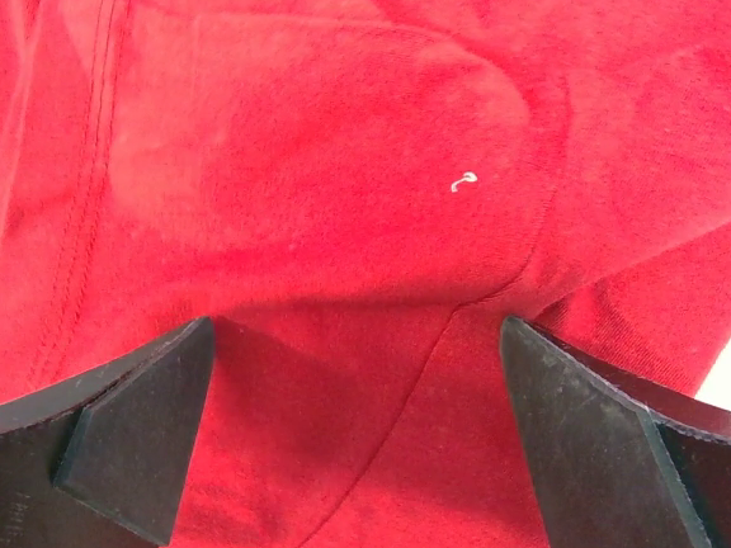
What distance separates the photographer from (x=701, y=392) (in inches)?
5.66

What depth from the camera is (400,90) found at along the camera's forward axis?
136 millimetres

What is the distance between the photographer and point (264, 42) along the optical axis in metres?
0.141

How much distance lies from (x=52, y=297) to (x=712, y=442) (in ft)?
0.579

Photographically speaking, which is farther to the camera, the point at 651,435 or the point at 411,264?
the point at 411,264

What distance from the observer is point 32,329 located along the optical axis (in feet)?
0.535

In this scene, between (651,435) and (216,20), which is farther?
(216,20)

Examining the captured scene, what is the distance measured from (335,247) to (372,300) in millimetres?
18

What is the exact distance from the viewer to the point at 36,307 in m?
0.162

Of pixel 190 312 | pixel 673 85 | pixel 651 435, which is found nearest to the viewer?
pixel 651 435

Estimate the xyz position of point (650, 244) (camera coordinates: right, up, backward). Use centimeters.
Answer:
(7.5, 0.8, -13.1)

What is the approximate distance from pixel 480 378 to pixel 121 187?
12.5cm

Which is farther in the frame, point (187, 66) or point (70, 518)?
point (187, 66)

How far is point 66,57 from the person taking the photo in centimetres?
15.3

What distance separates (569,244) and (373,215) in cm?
5.3

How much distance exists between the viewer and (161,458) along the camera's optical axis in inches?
4.31

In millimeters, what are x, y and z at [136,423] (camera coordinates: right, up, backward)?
(-45, -29, -97)

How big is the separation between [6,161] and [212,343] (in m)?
0.092

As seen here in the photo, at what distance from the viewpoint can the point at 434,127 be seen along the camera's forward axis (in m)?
0.136

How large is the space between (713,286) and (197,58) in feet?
0.523

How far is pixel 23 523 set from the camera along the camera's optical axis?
6.6cm

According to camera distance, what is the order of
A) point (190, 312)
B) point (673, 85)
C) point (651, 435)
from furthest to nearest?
point (190, 312) > point (673, 85) > point (651, 435)

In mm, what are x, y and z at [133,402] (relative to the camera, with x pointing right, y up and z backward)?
(-45, -25, -96)
